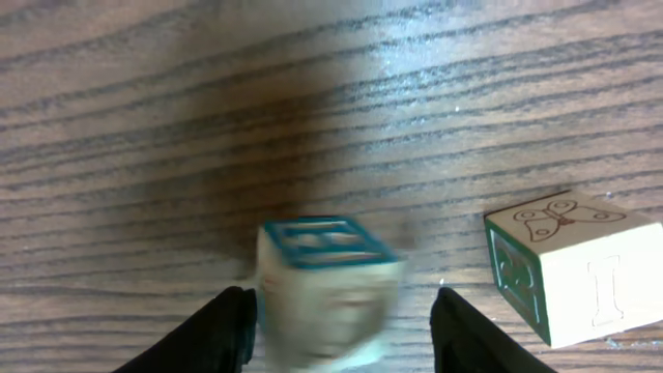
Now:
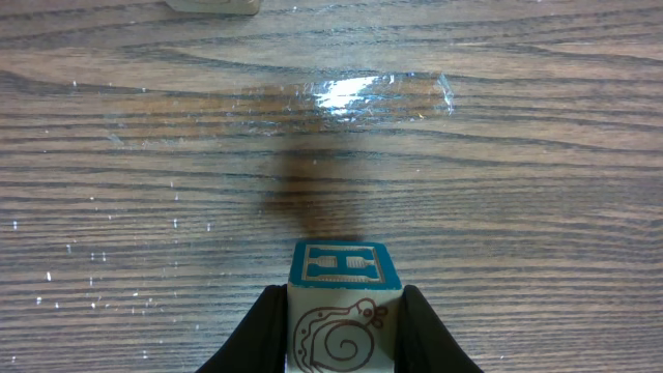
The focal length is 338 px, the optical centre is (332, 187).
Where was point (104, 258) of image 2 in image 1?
out of view
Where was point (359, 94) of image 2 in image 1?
out of view
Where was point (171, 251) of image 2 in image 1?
out of view
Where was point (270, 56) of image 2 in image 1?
out of view
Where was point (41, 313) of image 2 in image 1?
out of view
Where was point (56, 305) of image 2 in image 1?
out of view
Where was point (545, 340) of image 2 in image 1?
out of view
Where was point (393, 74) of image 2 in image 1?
out of view
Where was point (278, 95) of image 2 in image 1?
out of view
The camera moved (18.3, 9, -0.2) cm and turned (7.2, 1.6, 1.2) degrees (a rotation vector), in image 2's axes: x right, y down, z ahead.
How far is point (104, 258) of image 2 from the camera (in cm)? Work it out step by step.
Same point in image 1: out of view, so can't triangulate
Estimated depth ~ 13.1 cm
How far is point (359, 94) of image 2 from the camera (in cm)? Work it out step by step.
Same point in image 1: out of view, so can't triangulate
Estimated depth ~ 12.8 cm
